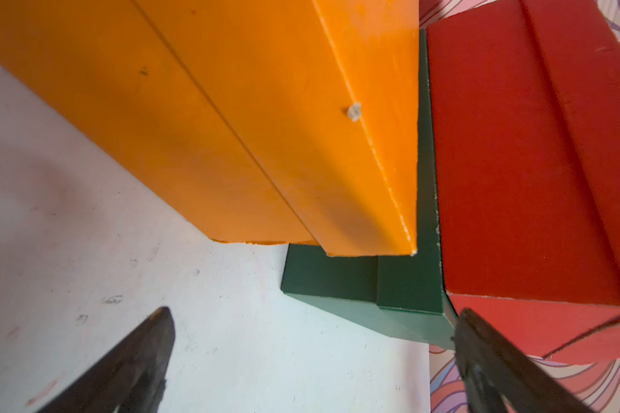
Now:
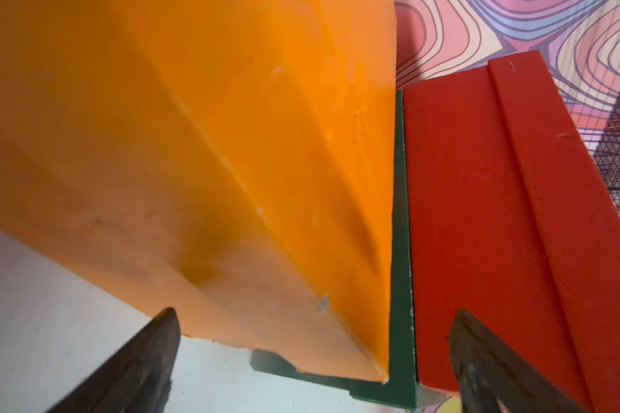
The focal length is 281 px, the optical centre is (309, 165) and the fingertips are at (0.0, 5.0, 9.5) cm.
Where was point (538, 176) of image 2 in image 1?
[573, 91]
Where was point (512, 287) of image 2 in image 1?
[543, 198]
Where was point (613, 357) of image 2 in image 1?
out of view
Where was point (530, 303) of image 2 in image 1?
[562, 211]
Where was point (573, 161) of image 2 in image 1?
[613, 73]
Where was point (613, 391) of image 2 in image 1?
out of view
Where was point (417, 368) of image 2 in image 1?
[444, 278]
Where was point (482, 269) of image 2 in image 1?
[511, 186]
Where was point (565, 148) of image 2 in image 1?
[604, 61]
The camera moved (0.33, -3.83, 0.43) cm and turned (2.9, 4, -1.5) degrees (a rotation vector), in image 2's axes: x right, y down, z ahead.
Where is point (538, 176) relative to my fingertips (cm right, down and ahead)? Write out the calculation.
Same point in image 1: (573, 91)
Lens distortion: small, but non-square pixels can throw off triangulation
Estimated depth: about 19.3 cm
Right of the camera = (x - centre x) * depth / focal length = (538 - 309) * 19.3 / 281 = 15.7 cm
Down from the camera = (y - centre y) * depth / focal length = (176 - 165) * 19.3 / 281 = 0.8 cm
Offset = (right, down, depth) - fingertips = (15.7, 0.8, 19.3) - (0.0, 5.0, 9.5) = (15.7, -4.2, 9.8) cm
If I closed now, would that point be between the fingertips? no
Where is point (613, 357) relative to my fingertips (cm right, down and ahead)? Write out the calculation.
Same point in image 1: out of view, so can't triangulate
Estimated depth: about 13.5 cm
Right of the camera: about 14.7 cm
Down from the camera: about 8.7 cm
Offset = (right, down, depth) - fingertips = (14.7, 8.7, 13.5) - (0.0, 5.0, 9.5) = (14.7, 3.7, 4.0) cm
If I closed now, would that point be between the fingertips? no
